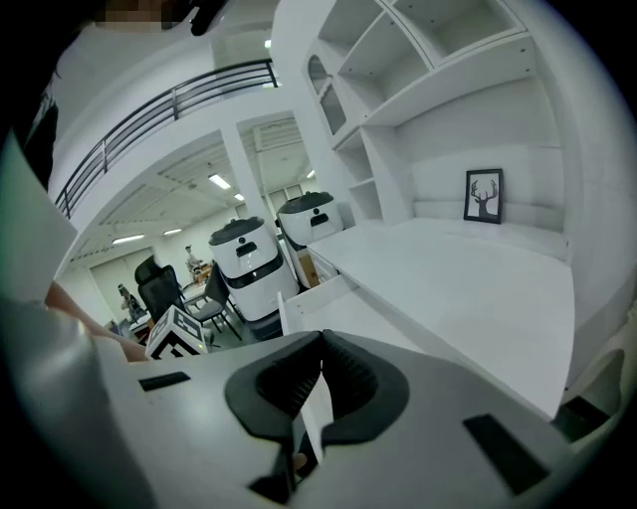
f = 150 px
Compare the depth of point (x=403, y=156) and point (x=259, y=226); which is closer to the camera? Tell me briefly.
Should be point (x=403, y=156).

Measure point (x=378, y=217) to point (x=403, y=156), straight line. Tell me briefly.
Straight line: 0.44 meters.

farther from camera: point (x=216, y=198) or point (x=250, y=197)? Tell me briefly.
Point (x=216, y=198) is the farther one.

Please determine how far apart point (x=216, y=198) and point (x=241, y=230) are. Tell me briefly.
3.83 meters

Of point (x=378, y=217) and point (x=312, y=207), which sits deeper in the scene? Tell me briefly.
point (x=312, y=207)

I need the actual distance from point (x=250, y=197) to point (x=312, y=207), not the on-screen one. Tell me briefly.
Roughly 1.01 meters in a straight line.

